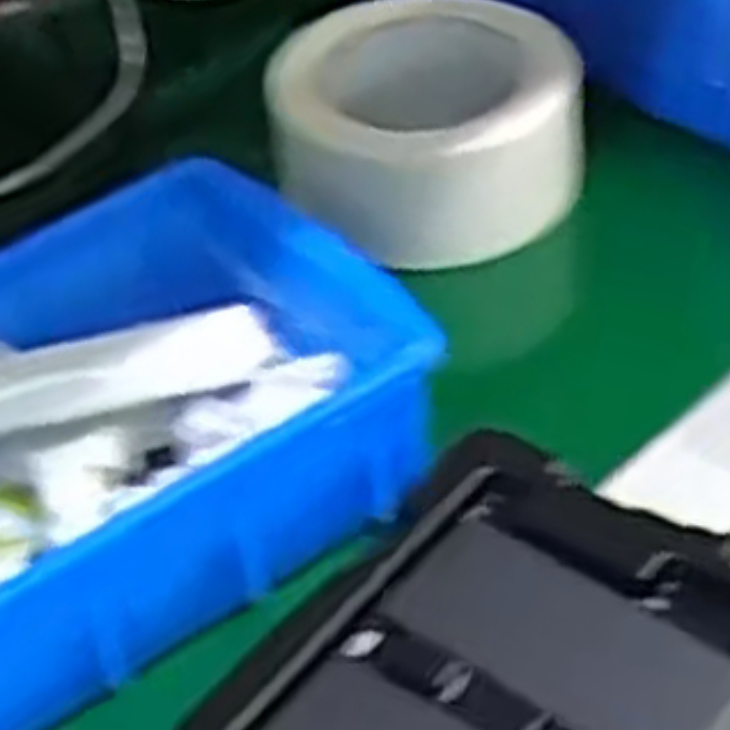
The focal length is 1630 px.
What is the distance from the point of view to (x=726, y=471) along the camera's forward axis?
0.51m

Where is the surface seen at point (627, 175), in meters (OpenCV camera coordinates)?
(0.103, -0.074, 0.632)

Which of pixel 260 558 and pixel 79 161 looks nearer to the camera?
pixel 260 558

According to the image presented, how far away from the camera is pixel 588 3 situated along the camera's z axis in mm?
610

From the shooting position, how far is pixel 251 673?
1.438ft

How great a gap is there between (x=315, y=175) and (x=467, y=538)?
189mm

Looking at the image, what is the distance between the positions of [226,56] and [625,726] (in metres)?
0.36

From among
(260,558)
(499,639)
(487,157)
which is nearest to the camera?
(499,639)

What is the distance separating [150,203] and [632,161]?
20.2 centimetres

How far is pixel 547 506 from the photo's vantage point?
462 millimetres

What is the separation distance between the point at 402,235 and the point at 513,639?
200 millimetres

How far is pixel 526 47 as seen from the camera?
611 millimetres

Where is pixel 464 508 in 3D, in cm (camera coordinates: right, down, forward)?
(2.9, 4.1, 46.6)

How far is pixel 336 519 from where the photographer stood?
0.49m

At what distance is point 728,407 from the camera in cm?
53.5

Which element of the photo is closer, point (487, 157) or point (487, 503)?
point (487, 503)

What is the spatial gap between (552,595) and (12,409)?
0.577 feet

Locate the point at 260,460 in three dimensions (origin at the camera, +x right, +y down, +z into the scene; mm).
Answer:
(-29, 26, 452)

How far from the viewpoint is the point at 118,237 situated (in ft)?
1.73

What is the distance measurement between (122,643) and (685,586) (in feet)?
0.51

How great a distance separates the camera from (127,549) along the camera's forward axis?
0.44 m

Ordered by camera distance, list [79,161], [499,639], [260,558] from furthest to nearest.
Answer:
[79,161]
[260,558]
[499,639]

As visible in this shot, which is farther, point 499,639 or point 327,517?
point 327,517
